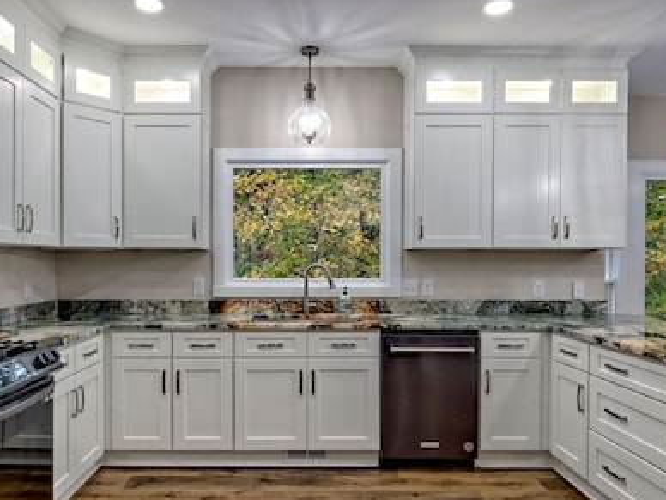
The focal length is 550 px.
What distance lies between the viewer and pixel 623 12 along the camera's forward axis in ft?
10.2

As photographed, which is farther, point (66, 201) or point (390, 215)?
point (390, 215)

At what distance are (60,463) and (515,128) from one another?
3275 mm

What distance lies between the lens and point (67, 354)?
8.59 ft

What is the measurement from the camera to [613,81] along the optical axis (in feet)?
12.1

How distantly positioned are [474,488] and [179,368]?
1813 mm

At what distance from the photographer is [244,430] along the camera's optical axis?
10.5 feet

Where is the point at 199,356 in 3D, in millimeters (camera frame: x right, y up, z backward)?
(-795, -635, -3190)

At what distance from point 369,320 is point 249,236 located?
109 cm

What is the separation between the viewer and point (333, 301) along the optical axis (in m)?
3.84

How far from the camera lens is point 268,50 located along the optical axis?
3566 millimetres

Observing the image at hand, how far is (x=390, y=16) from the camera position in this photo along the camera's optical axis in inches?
123

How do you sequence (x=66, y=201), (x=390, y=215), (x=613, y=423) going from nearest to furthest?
(x=613, y=423), (x=66, y=201), (x=390, y=215)

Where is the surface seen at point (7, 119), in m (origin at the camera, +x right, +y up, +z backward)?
(-1.61, 0.64, -2.63)

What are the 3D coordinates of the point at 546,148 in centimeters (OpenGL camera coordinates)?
(138, 65, -365)

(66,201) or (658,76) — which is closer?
(66,201)

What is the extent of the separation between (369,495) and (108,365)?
65.9 inches

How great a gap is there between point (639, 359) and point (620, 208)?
148 centimetres

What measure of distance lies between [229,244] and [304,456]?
5.00 ft

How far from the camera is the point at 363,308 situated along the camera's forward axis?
3.84m

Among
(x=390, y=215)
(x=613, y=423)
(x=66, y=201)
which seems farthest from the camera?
(x=390, y=215)

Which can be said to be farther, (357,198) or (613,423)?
(357,198)

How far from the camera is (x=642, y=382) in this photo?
246 centimetres
